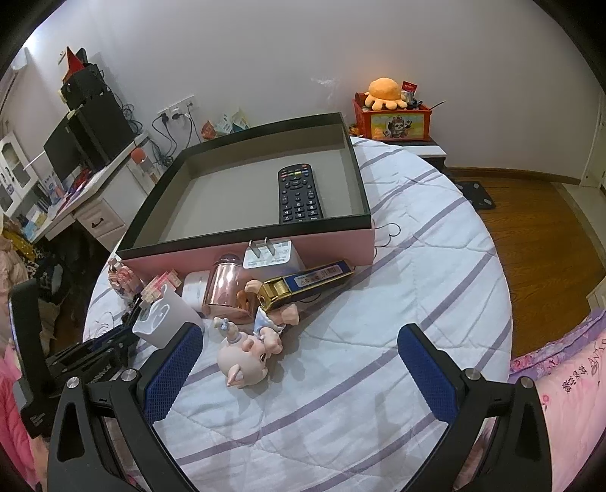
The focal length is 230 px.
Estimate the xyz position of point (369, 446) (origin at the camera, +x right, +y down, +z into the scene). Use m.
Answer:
(0.048, 0.126, 0.115)

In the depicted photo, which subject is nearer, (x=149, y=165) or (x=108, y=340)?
(x=108, y=340)

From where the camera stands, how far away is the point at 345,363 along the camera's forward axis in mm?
158

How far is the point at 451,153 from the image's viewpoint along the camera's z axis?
1.115 metres

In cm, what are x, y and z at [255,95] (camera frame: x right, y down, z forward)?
(-21.2, -80.2, 92.6)

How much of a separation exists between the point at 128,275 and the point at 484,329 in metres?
0.361

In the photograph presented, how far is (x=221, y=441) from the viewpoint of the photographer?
0.135 m

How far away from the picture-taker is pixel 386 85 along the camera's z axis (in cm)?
72.6

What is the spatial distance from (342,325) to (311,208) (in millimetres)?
119

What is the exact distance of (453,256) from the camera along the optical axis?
7.28 inches

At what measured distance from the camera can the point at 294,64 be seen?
2.612 feet

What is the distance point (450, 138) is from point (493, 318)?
4.582 feet

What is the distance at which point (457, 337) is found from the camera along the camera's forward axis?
0.472 feet

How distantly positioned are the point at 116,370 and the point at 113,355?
0.046ft

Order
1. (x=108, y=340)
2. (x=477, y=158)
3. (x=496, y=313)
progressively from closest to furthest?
(x=496, y=313), (x=108, y=340), (x=477, y=158)

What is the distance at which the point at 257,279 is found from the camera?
0.187m

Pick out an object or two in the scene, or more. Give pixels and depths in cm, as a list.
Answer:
- pale pig figurine (246, 356): 14.5 cm
- black remote control (299, 193): 25.6 cm

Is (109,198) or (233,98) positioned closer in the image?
(109,198)
